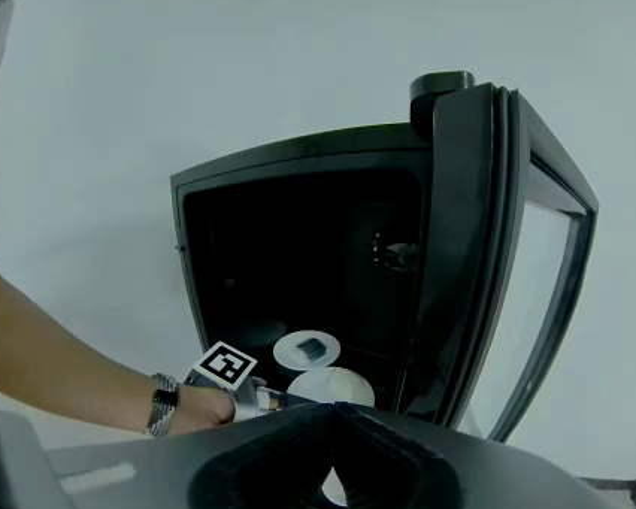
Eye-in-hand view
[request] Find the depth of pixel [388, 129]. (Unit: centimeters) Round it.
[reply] 16 cm or so.
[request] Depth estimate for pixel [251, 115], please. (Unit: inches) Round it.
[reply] Somewhere near 27 in.
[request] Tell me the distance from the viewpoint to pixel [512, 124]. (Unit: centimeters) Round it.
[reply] Somewhere near 8 cm.
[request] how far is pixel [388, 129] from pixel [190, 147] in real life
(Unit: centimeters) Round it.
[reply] About 62 cm, straight-line.
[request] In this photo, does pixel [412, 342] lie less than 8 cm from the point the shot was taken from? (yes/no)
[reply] no
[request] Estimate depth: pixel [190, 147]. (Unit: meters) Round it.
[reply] About 0.58 m.
